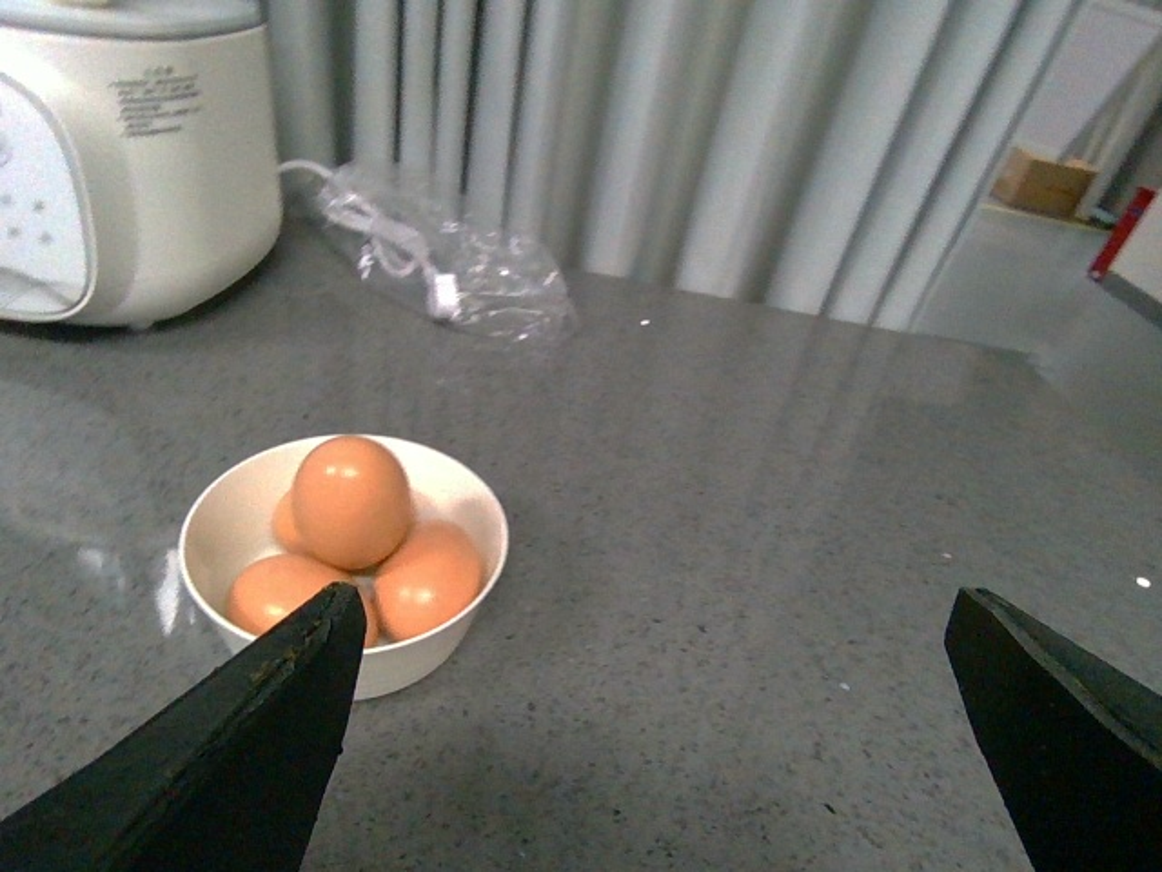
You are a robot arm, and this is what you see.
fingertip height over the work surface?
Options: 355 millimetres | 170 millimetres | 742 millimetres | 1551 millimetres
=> 170 millimetres
